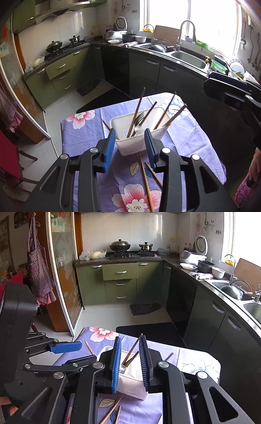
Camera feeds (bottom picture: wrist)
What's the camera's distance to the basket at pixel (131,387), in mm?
267 millimeters
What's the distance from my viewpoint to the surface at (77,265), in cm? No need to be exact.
159 centimeters
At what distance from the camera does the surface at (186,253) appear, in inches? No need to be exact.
51 inches
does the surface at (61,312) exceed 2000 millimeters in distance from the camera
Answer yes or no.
No
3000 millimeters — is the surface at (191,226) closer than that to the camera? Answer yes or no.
Yes
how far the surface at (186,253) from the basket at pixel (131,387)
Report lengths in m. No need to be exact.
1.55 meters
